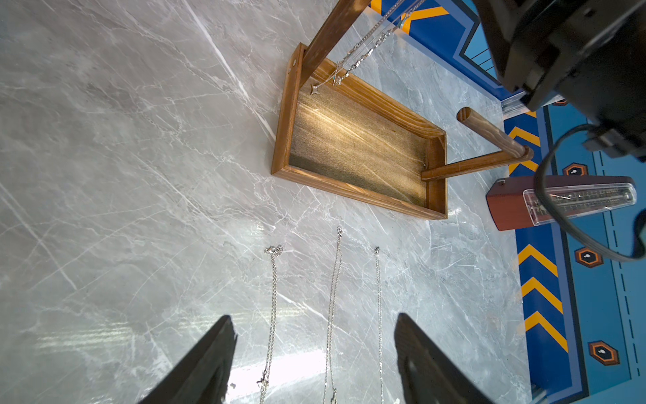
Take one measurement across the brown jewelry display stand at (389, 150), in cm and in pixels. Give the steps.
Actual span: about 32.2 cm
Endpoints: (290, 58), (447, 204)
Span in the image = sqrt((447 - 290)^2 + (204 - 58)^2) = 214 px
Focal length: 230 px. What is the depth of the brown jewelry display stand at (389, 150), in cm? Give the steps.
Depth = focal length * actual span / span in the image = 230 * 32.2 / 214 = 34.6 cm
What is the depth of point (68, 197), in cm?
18.0
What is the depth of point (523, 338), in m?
0.543
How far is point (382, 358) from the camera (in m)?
0.320
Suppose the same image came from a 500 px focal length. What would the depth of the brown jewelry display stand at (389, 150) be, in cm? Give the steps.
Depth = focal length * actual span / span in the image = 500 * 32.2 / 214 = 75.2 cm
